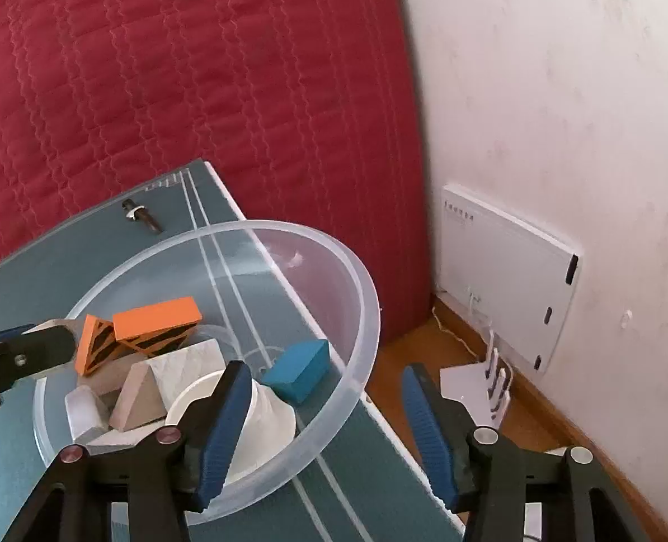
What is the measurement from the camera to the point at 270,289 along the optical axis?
0.250 metres

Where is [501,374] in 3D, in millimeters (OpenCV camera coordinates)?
(407, 247, 741)

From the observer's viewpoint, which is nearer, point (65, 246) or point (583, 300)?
point (65, 246)

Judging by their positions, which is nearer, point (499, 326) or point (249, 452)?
point (249, 452)

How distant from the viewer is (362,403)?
0.166 m

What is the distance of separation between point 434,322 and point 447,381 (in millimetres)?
249

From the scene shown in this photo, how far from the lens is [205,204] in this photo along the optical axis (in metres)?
0.409

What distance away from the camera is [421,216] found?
0.913 meters

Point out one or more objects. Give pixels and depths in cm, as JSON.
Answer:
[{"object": "white wall box", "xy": [508, 269], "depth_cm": 71.0}, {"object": "pale wooden wedge", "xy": [139, 397], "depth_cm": 14.3}, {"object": "cup", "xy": [262, 419], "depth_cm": 13.5}, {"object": "red quilted cover", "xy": [128, 67], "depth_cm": 46.0}, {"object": "bowl", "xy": [357, 269], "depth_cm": 19.9}, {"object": "blue block", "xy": [299, 369], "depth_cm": 15.9}]

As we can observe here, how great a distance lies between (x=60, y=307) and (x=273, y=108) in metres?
0.518

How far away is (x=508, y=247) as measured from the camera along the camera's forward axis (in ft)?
2.260

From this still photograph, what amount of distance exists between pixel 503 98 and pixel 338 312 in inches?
22.97

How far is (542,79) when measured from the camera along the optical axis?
44.3 centimetres

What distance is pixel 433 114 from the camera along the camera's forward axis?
74.7cm

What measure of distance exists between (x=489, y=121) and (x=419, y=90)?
0.730ft

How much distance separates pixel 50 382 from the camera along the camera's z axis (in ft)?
0.520

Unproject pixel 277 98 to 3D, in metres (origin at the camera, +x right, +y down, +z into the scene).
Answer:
(-0.107, -0.337, 0.610)

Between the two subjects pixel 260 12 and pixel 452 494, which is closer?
pixel 452 494
